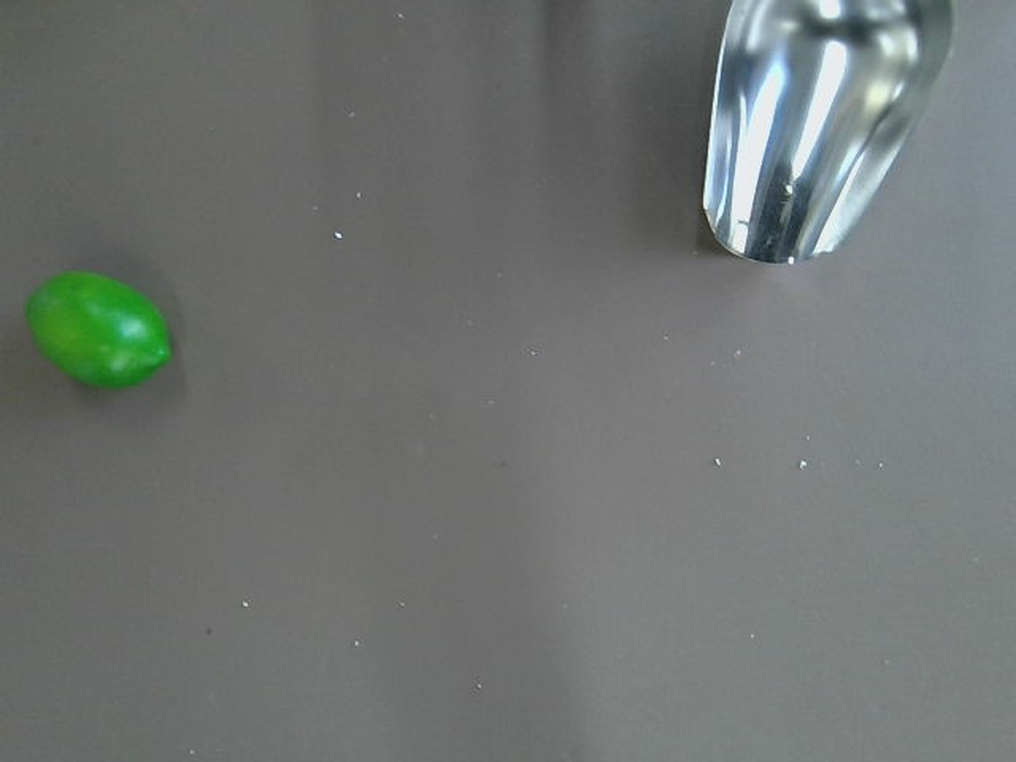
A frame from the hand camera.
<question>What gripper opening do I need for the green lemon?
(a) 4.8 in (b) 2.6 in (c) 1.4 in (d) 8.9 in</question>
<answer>b</answer>
